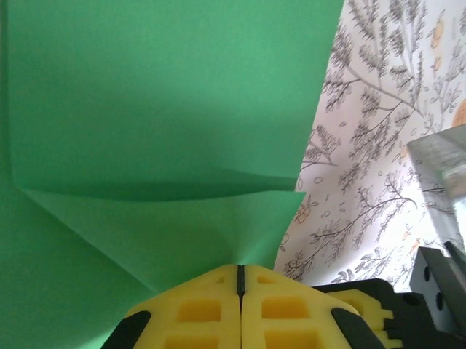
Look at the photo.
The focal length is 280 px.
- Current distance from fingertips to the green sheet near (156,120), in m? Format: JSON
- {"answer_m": 0.057}
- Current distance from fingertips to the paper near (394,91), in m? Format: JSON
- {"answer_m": 0.125}
